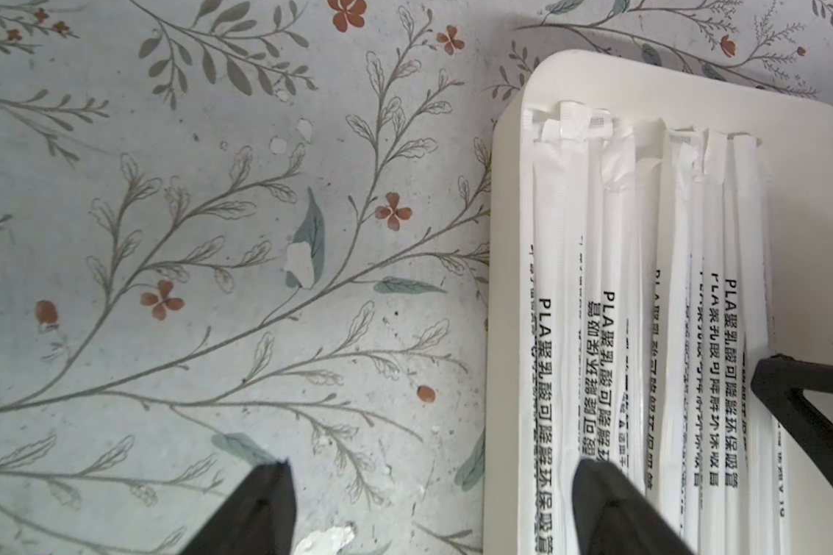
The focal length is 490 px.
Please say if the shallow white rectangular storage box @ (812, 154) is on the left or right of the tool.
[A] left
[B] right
B
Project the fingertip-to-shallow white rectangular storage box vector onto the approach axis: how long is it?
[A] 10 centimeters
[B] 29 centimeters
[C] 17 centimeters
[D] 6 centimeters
C
